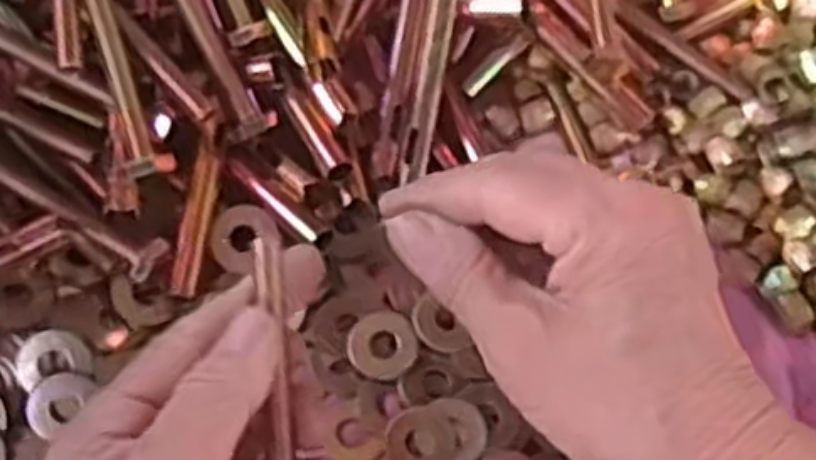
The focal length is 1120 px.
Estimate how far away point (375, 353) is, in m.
0.394
